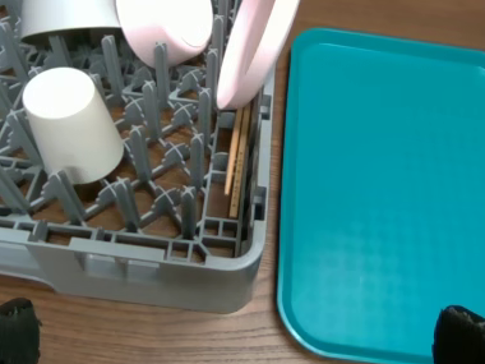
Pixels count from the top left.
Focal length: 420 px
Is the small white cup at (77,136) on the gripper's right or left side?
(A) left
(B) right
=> A
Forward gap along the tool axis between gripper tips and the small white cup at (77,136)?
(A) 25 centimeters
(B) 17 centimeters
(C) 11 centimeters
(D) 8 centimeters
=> A
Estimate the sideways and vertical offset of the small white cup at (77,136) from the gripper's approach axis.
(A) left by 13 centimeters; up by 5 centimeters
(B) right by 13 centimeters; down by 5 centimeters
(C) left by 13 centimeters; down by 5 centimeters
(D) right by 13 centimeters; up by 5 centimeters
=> C
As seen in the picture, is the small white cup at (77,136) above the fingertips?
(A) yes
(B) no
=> A
